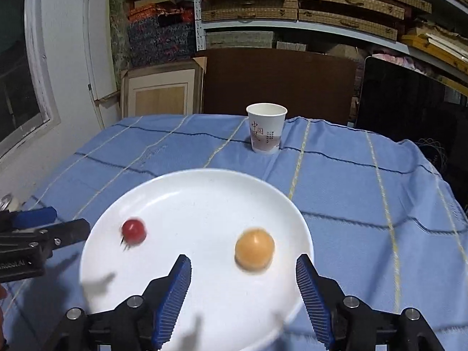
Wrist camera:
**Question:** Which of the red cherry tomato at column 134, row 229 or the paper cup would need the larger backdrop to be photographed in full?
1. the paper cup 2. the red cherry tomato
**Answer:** 1

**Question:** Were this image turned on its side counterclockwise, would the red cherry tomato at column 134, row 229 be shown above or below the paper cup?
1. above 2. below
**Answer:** 2

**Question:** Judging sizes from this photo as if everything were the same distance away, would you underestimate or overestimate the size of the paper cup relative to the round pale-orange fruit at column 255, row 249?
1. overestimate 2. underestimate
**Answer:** 2

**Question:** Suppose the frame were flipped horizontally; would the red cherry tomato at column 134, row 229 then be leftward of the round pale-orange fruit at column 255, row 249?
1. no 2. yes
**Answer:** 1

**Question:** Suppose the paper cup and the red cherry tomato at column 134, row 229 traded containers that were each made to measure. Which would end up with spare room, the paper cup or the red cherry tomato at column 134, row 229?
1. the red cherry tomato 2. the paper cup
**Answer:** 1

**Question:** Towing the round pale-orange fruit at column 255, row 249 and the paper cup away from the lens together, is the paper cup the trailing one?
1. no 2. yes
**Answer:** 1

